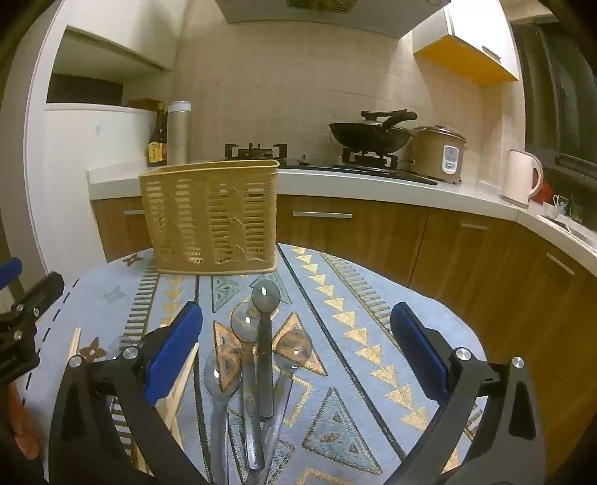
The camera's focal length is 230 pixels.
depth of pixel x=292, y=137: 994 millimetres
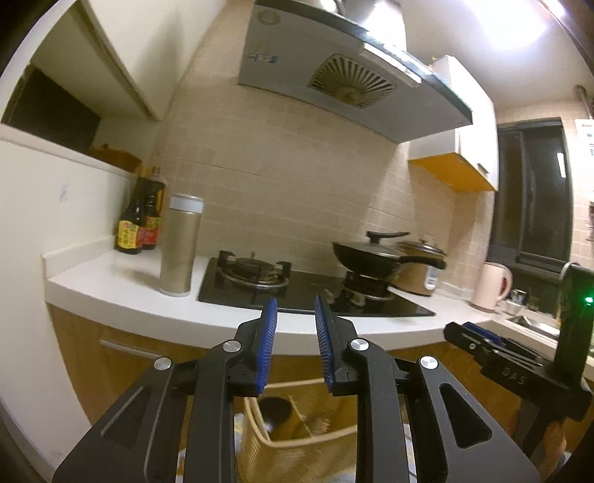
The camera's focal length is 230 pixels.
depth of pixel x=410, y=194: 1158 millimetres
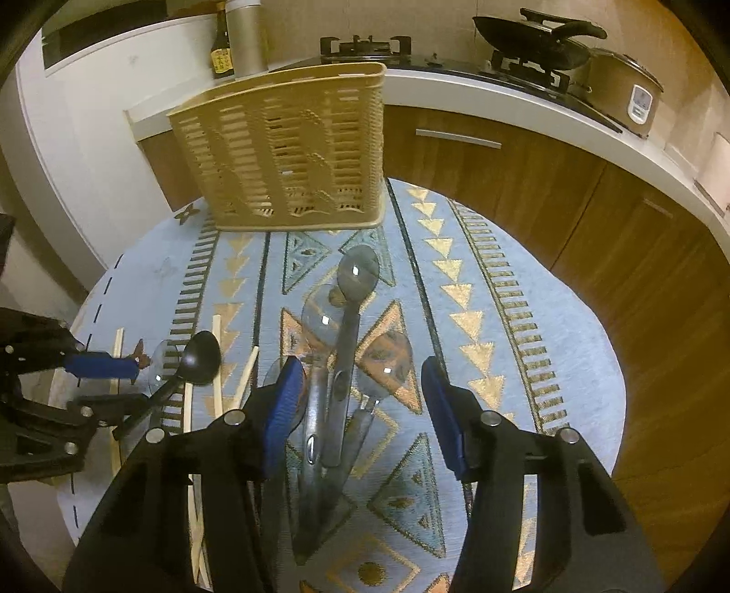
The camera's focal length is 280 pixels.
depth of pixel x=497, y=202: 475 millimetres
